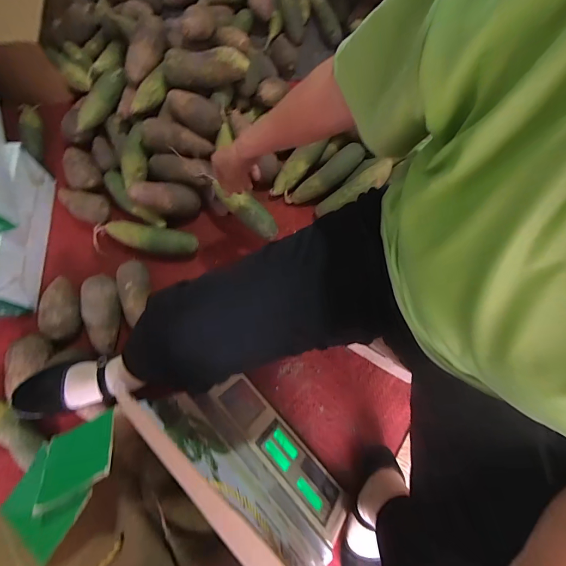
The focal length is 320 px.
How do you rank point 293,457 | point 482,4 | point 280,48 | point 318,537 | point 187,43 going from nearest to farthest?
point 482,4
point 318,537
point 293,457
point 187,43
point 280,48

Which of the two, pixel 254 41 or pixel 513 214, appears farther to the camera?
pixel 254 41

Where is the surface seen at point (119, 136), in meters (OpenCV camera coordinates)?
(-0.424, -0.383, 0.814)

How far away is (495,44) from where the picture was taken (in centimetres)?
16.6

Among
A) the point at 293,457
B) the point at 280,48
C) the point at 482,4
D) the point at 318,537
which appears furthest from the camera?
the point at 280,48

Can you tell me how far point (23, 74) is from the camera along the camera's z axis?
0.779m

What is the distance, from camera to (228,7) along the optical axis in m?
0.960

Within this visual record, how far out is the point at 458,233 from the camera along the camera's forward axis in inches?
8.95

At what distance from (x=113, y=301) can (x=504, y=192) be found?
0.688 metres

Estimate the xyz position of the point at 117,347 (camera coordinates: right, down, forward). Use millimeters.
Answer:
(-337, 129, 662)

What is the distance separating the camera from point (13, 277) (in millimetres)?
653

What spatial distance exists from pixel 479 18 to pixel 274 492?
0.628 m

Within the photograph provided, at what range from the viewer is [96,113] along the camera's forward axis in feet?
2.543

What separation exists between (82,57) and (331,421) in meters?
1.158

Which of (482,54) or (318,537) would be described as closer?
(482,54)

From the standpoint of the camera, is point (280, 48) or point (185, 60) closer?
point (185, 60)

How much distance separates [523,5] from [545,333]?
185 millimetres

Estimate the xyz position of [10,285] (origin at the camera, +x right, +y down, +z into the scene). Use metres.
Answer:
(-0.546, 0.003, 0.640)

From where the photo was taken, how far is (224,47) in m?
0.702

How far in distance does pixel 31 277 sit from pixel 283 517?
2.273 feet

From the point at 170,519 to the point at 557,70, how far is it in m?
0.608

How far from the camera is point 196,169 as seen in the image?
69.8 cm

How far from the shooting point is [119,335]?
0.670 meters
